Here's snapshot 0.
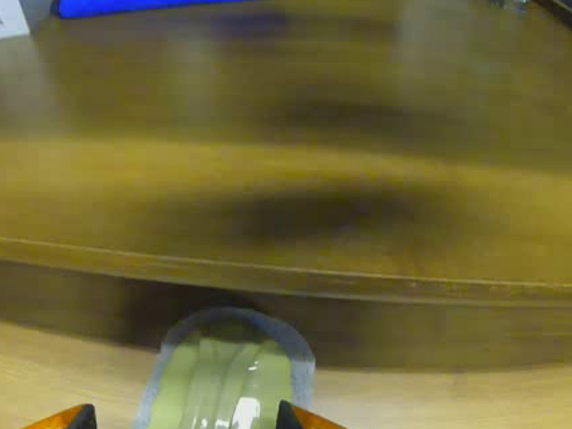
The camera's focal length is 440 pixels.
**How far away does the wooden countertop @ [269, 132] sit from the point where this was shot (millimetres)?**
Maybe 148 mm.

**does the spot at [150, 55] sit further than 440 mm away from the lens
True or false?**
False

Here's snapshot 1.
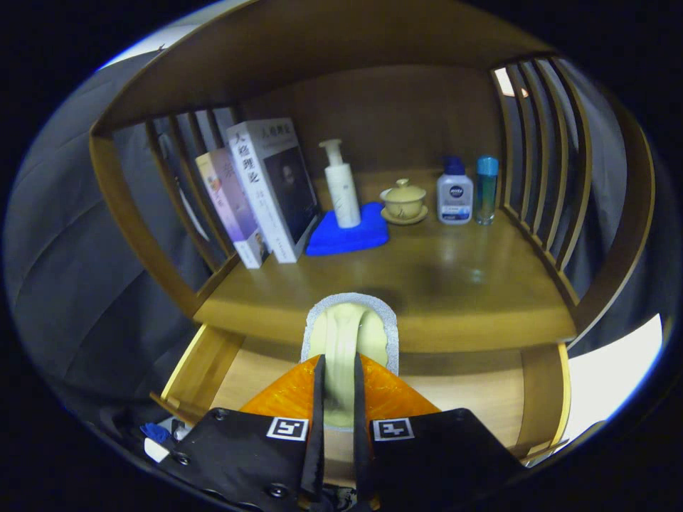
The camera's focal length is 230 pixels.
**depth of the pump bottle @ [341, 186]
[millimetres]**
It's about 372 mm away.

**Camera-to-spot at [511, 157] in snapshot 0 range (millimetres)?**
It's roughly 150 mm from the lens.

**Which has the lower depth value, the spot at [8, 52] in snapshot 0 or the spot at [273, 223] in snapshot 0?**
That would be the spot at [273, 223] in snapshot 0.

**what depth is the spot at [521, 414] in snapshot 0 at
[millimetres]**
Depth: 186 mm.

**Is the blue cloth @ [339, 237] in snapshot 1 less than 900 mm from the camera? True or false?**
True

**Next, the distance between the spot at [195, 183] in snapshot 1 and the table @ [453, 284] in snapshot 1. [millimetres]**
435 mm or so.

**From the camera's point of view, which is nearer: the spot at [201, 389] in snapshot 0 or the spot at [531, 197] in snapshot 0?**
I'd say the spot at [531, 197] in snapshot 0.

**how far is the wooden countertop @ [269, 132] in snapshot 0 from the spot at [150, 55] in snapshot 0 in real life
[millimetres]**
84 mm

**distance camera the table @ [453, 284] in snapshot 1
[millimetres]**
269 mm.

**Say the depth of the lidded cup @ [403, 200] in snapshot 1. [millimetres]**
371 mm from the camera.

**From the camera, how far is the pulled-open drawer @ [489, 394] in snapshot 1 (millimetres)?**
That's 211 mm.

